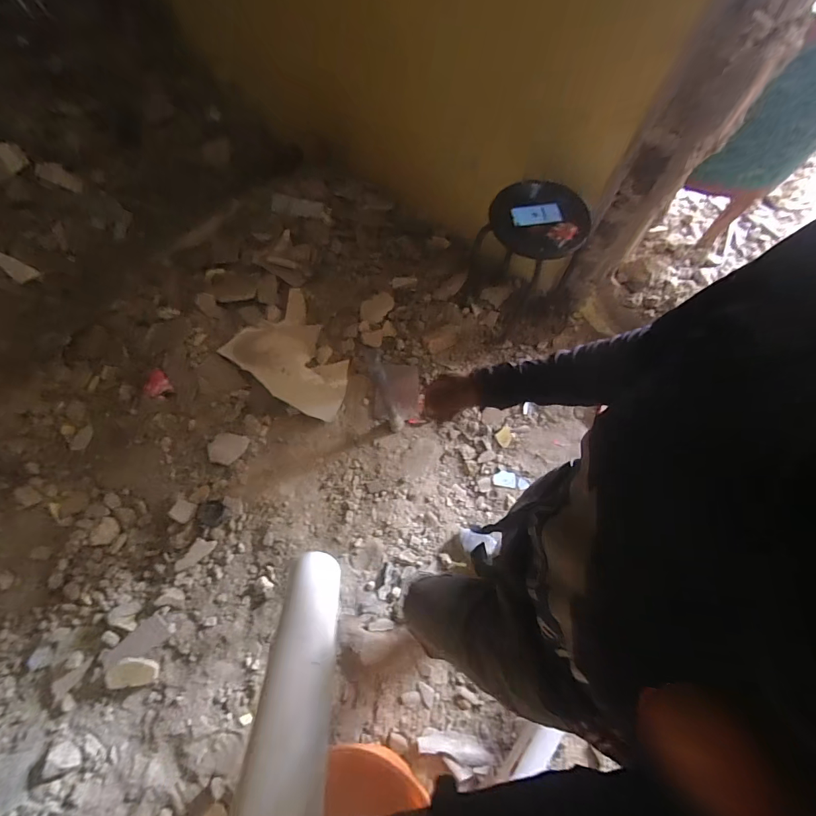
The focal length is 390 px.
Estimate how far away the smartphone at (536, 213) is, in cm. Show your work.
Edges: (511, 218), (561, 212)
True size parallel to the image plane ≈ 15.4 cm
Size in pixels = √((561 - 511)² + (218 - 212)²) = 50 px
Depth = focal length · true size / size in pixels = 390 · 15.4 / 50 = 120.1 cm
